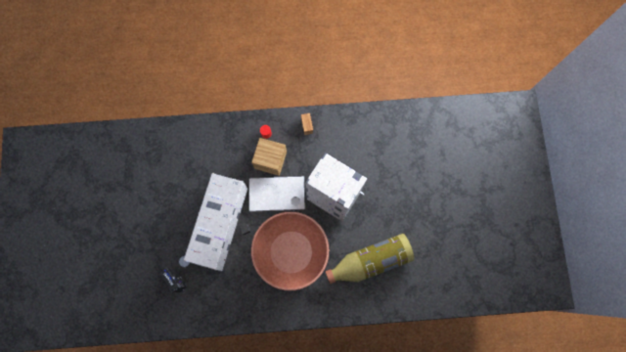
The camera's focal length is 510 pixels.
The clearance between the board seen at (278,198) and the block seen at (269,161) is 0.8cm.
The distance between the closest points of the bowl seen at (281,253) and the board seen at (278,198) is 2.4cm.
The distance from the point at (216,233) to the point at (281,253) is 16.0cm.
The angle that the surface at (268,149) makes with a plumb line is 90°.
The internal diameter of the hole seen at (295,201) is 2.3cm.
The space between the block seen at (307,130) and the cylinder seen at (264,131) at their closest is 7.8cm.
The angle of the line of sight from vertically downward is 12°.
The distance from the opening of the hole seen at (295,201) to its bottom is 1.1cm.
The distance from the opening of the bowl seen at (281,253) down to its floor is 5.6cm.
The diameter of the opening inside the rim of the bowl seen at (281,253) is 16.2cm.
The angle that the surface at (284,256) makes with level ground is 0°.
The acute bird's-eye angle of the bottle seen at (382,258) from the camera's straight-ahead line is 70°.
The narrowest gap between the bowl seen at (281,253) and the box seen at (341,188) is 3.9cm.
